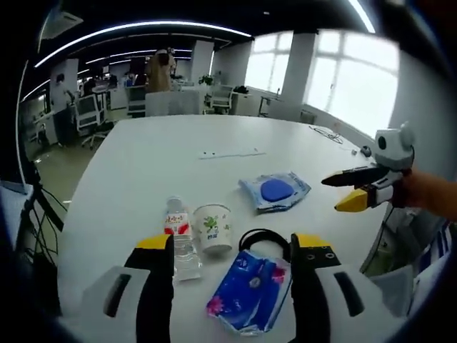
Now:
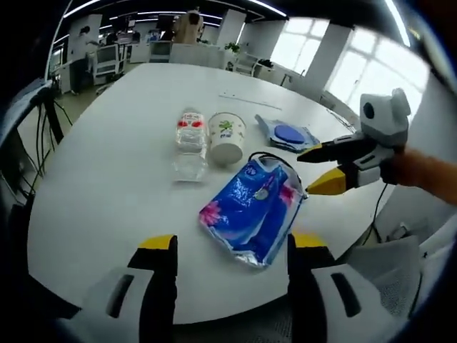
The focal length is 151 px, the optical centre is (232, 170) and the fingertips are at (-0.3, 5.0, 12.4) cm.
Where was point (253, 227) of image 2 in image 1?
[251, 310]
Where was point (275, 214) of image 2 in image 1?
[269, 295]
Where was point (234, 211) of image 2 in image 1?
[233, 300]
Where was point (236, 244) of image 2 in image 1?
[240, 325]
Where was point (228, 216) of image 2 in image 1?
[230, 305]
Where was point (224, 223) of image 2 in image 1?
[228, 310]
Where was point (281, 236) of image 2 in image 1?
[277, 307]
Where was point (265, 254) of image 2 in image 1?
[266, 323]
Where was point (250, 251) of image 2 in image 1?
[252, 325]
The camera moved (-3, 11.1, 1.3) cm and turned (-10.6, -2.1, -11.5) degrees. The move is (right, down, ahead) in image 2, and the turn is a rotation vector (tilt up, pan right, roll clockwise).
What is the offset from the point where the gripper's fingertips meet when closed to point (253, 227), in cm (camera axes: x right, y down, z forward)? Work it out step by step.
Match in image 1: (251, 310)
Lens distortion: too large to triangulate
Depth: about 16.6 cm
Right of the camera: about 2.4 cm
Down from the camera: about 6.7 cm
From the fingertips = (right, down, depth) - fingertips = (2.4, 6.7, 16.6) - (-0.3, 5.0, 12.4) = (2.7, 1.7, 4.2) cm
Between the fingers? no
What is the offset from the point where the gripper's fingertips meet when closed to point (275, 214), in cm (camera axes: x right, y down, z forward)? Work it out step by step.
Match in image 1: (269, 295)
Lens distortion: too large to triangulate
Depth: about 18.8 cm
Right of the camera: about 5.6 cm
Down from the camera: about 5.8 cm
From the fingertips = (right, down, depth) - fingertips = (5.6, 5.8, 18.8) - (-0.3, 5.0, 12.4) = (5.9, 0.8, 6.4) cm
Between the fingers? no
